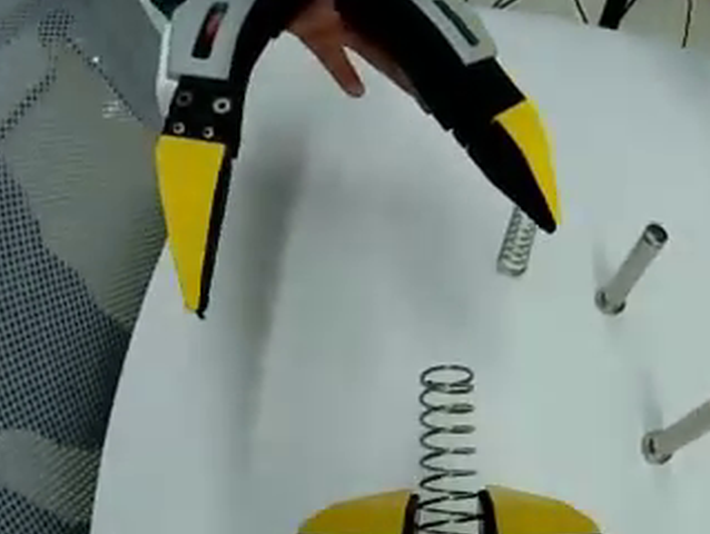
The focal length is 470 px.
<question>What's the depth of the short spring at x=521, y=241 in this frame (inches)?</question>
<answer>9.4 inches</answer>
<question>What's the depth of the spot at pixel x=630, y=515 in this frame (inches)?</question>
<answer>6.1 inches</answer>
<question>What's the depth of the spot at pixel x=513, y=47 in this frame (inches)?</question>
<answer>15.6 inches</answer>
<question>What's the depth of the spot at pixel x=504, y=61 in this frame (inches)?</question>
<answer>14.8 inches</answer>
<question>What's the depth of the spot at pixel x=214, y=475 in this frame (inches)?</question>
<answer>7.0 inches</answer>
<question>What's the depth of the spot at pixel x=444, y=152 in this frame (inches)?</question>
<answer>11.6 inches</answer>
